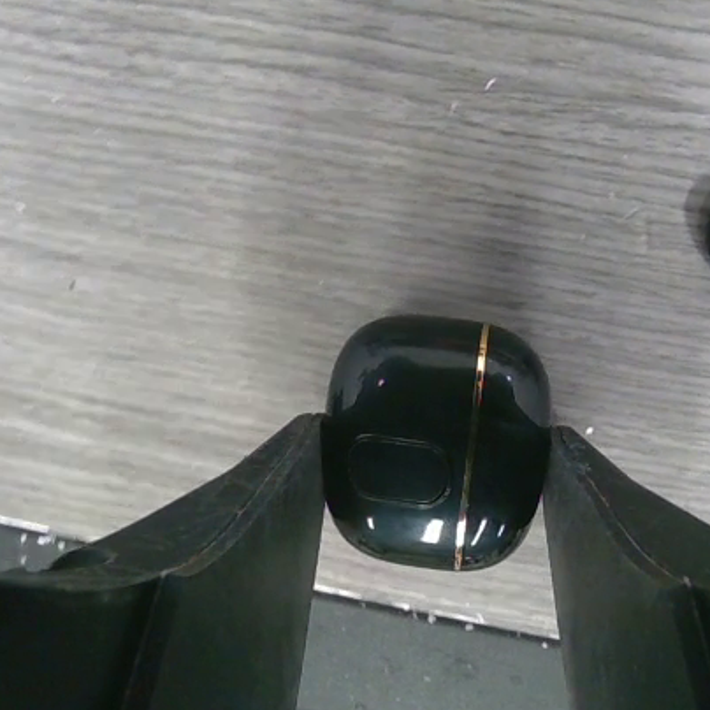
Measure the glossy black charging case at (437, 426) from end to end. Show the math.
Physical size: about 4.9 cm
Opposite edges: (420, 564), (451, 320)
Size in pixels = sqrt((451 - 420)^2 + (564 - 320)^2) = 246 px
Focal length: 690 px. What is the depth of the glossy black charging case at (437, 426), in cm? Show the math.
Distance from the camera = focal length * physical size / size in pixels = 690 * 4.9 / 246 = 13.7 cm
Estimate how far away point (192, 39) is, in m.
0.133
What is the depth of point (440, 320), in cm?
13.7
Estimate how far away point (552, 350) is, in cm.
14.8
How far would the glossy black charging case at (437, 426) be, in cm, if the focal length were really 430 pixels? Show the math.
Distance from the camera = focal length * physical size / size in pixels = 430 * 4.9 / 246 = 8.6 cm
